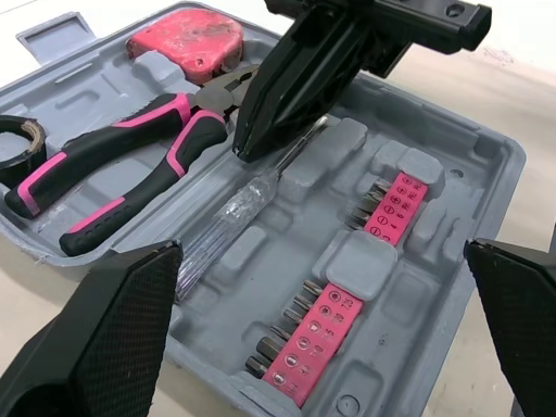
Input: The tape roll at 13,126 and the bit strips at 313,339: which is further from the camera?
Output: The tape roll
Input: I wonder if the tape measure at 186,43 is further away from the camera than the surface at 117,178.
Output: Yes
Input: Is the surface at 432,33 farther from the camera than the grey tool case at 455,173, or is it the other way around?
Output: The grey tool case at 455,173
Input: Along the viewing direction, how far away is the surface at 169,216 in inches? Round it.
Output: 7 in
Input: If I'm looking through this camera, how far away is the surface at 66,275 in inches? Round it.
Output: 7 in
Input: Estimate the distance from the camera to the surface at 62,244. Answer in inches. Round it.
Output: 7 in
